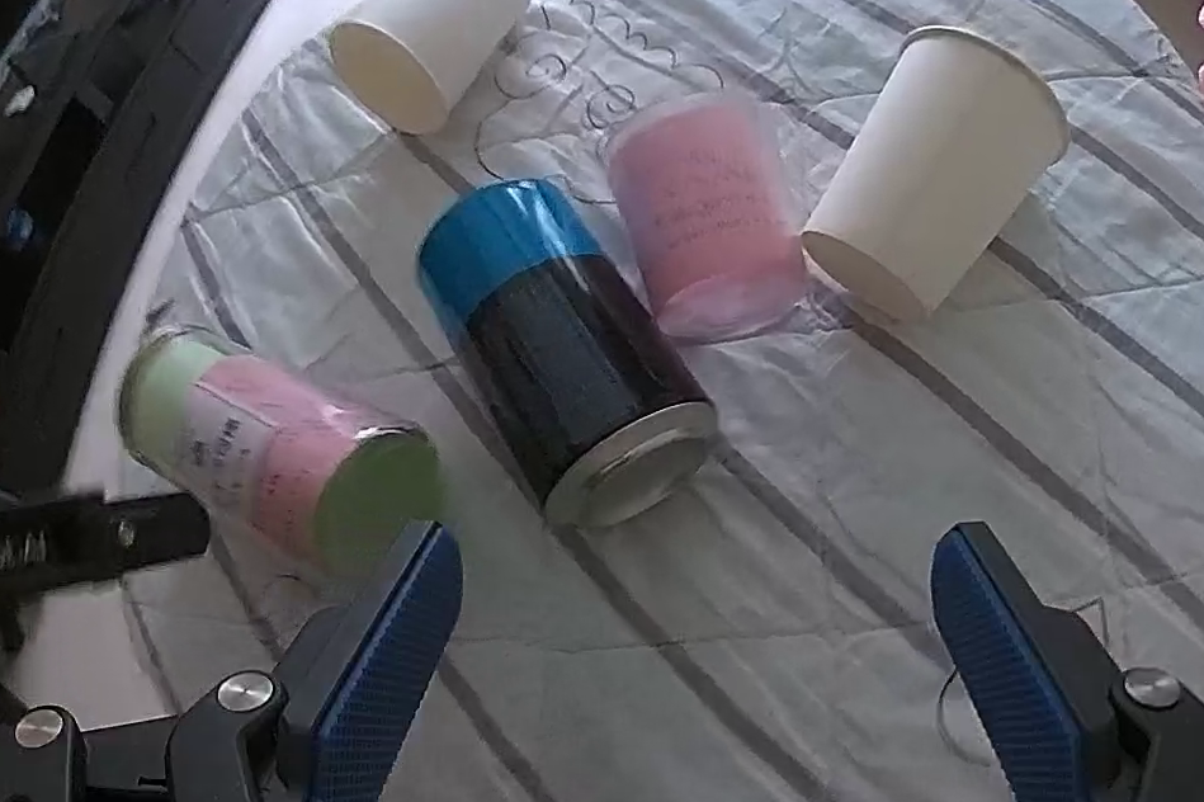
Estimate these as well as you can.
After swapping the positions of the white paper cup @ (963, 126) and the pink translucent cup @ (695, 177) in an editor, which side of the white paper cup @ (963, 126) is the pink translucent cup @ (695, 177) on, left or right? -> right
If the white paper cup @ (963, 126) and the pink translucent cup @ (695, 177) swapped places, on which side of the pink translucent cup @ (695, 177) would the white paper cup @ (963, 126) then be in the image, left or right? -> left
